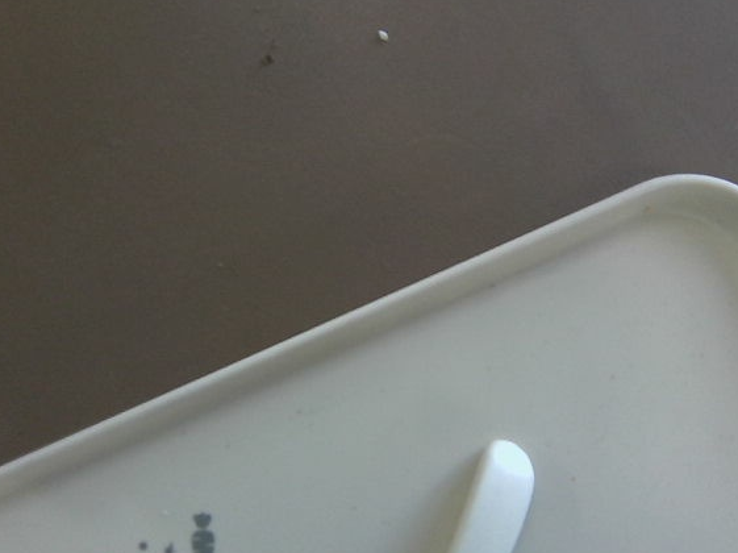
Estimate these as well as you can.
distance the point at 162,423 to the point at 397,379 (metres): 0.07
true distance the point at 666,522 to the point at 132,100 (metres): 0.21
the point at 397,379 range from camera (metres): 0.19
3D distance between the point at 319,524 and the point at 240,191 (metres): 0.10
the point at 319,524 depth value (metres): 0.18
